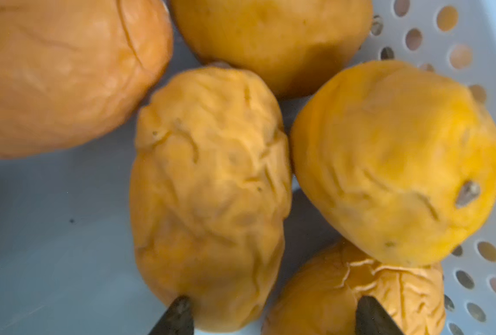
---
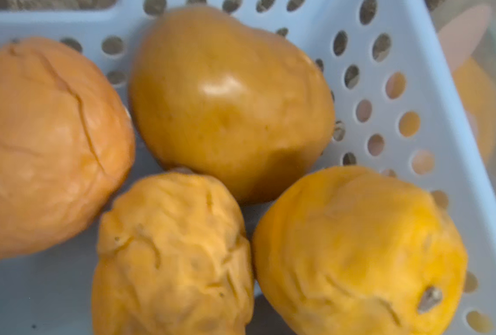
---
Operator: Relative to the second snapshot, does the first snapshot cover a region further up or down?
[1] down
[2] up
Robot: [1] down
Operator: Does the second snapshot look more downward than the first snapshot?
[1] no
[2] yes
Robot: [1] no
